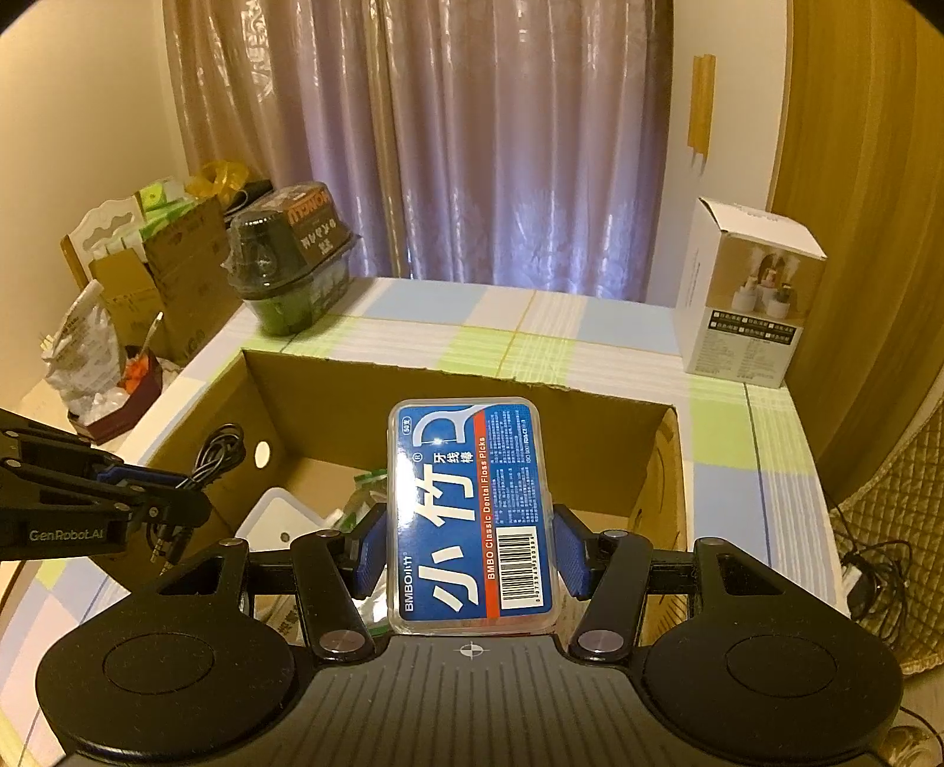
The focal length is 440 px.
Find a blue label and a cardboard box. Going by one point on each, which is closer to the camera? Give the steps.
Blue label: at (470, 504), depth: about 12.5 cm
Cardboard box: at (752, 272), depth: about 35.8 cm
Compare the depths: 12.5 < 35.8
Closer to the camera: blue label
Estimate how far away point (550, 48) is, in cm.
90.7
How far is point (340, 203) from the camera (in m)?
1.325
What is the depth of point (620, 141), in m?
1.041
